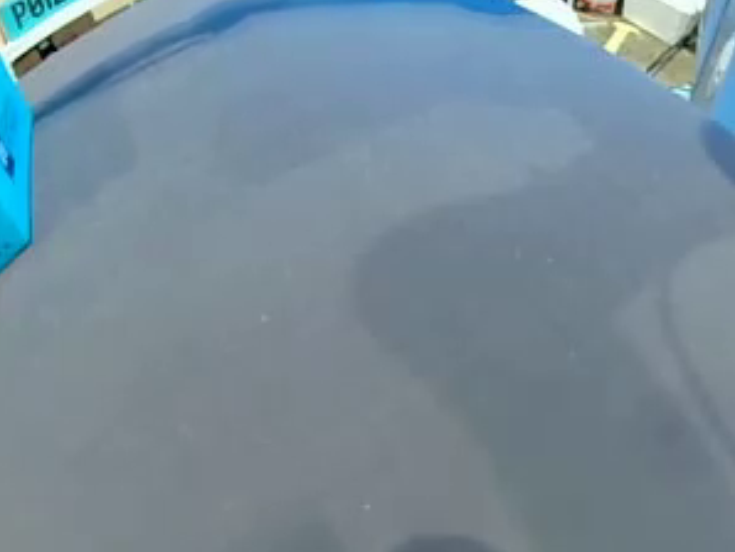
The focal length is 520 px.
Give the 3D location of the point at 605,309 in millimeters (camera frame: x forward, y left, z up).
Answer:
(316, -154, -19)

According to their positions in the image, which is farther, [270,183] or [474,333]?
[270,183]

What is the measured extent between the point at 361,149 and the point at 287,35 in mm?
293

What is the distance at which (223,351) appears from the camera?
0.346 metres

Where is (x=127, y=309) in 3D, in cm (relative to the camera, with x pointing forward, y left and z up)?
(39.0, 19.6, -1.6)

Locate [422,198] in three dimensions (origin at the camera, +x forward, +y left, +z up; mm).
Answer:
(401, -41, 60)

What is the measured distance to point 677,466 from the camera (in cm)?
24.3

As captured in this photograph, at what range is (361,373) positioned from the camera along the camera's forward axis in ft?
1.041

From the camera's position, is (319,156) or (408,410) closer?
(408,410)

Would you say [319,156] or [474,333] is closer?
[474,333]

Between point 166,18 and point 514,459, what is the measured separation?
0.895m

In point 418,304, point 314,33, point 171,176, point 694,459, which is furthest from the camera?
point 314,33

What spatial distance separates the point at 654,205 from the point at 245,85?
0.447 metres

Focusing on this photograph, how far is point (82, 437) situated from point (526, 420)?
1.018ft

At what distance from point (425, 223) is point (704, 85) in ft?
2.259

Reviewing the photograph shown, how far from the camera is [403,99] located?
491 mm

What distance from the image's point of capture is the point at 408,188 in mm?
409

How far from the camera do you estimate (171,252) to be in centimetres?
41.5

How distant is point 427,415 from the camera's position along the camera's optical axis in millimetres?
293

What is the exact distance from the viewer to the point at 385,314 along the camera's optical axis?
34.0 cm

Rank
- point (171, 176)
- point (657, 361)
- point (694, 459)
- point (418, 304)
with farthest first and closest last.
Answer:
point (171, 176) > point (418, 304) > point (657, 361) > point (694, 459)

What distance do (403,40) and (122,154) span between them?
1.100ft

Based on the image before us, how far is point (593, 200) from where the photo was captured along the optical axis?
1.236 ft
